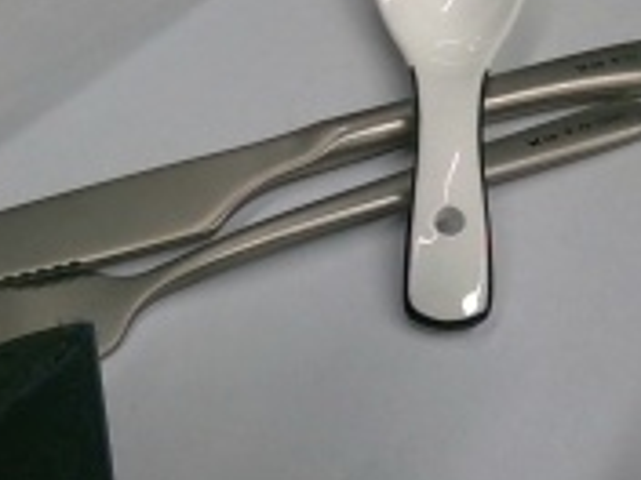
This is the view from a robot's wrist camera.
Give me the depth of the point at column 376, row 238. 0.171 meters.
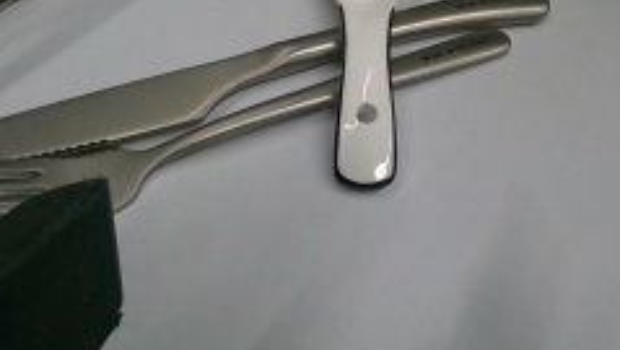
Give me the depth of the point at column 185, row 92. 0.175 meters.
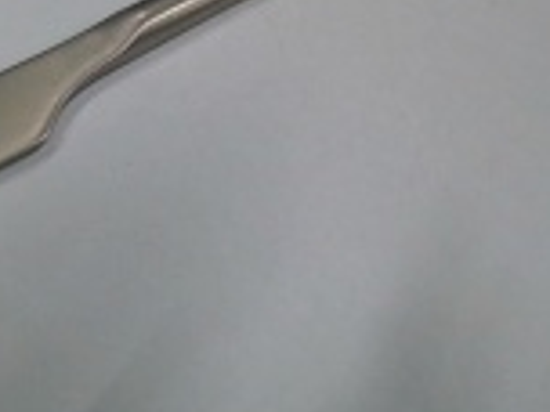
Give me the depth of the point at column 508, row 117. 0.184 meters.
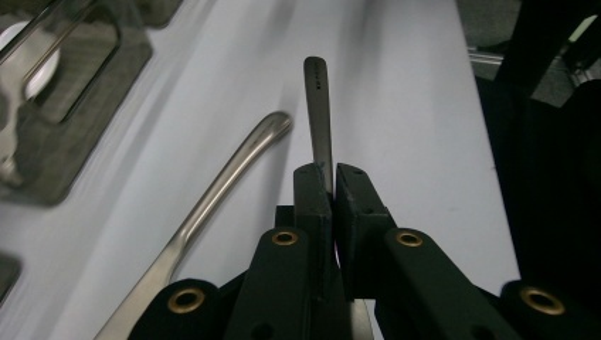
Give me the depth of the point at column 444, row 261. 0.064 meters.
